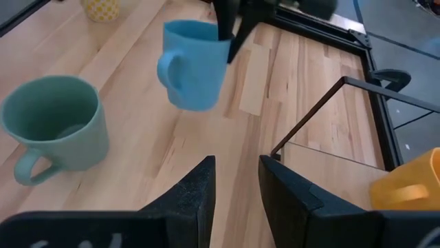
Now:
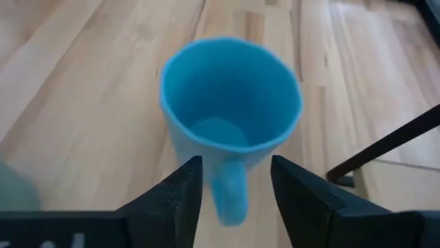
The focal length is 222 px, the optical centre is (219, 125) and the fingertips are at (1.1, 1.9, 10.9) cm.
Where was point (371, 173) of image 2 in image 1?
[289, 150]
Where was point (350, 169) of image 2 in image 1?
[279, 147]
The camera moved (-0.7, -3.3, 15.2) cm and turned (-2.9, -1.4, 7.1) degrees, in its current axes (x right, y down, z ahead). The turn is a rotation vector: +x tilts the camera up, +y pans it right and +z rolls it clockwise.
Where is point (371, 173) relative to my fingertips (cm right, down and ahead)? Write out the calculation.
Same point in image 1: (289, 150)
Lens distortion: small
Corrected for the turn = (289, 150) rotated by (2.9, 1.4, -7.1) degrees = (297, 130)
Parallax in x = 297 − 371 = -74 px
Pixels from centre = 297 − 219 = 78 px
Depth = (focal length × move right − pixels from centre × move ahead) / parallax = (222 × (-0.7) − 78 × 15.2) / (-74) = (-155.4 − 1185.6) / (-74) = -1341 / (-74) = 18.1 cm
Right of the camera ≈ 12.6 cm
Down from the camera ≈ 3.9 cm
From the fingertips = (right, down, depth) − fingertips = (12.6, 3.9, 18.1) − (1.1, 1.9, 10.9) = (11.5, 2.0, 7.2) cm
Between the fingers? no
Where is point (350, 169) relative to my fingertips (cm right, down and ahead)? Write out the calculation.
Same point in image 1: (279, 147)
Lens distortion: small
Corrected for the turn = (279, 147) rotated by (2.9, 1.4, -7.1) degrees = (286, 128)
Parallax in x = 286 − 350 = -64 px
Pixels from centre = 286 − 219 = 67 px
Depth = (focal length × move right − pixels from centre × move ahead) / parallax = (222 × (-0.7) − 67 × 15.2) / (-64) = (-155.4 − 1018.4) / (-64) = -1173.8 / (-64) = 18.3 cm
Right of the camera ≈ 10.9 cm
Down from the camera ≈ 3.7 cm
From the fingertips = (right, down, depth) − fingertips = (10.9, 3.7, 18.3) − (1.1, 1.9, 10.9) = (9.8, 1.8, 7.4) cm
Between the fingers? no
